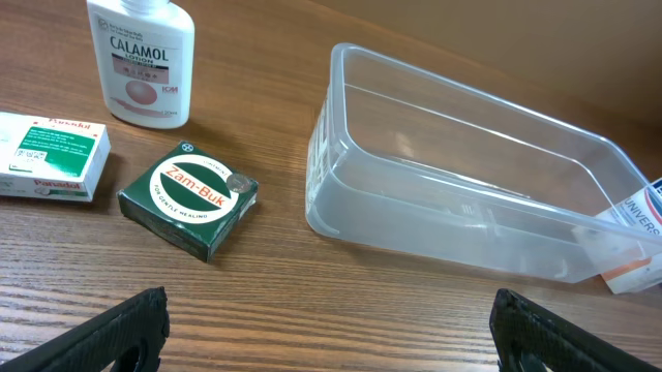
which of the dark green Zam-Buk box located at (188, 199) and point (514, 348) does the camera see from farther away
dark green Zam-Buk box located at (188, 199)
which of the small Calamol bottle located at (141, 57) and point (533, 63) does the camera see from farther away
point (533, 63)
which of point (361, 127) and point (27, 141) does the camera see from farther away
point (361, 127)
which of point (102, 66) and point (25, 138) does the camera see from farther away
point (102, 66)
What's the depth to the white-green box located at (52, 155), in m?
0.198
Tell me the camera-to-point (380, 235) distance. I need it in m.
0.261
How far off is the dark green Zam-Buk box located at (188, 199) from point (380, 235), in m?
0.140
